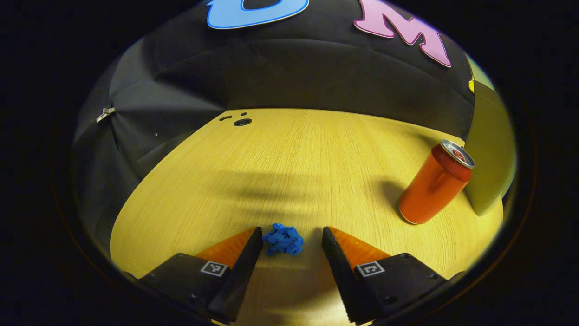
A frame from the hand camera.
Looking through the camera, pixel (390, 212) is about 15.4 centimeters away.
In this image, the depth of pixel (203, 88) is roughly 39.5 centimeters.
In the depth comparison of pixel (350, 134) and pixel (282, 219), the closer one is pixel (282, 219).
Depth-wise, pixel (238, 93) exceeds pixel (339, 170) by 19.2 centimeters.
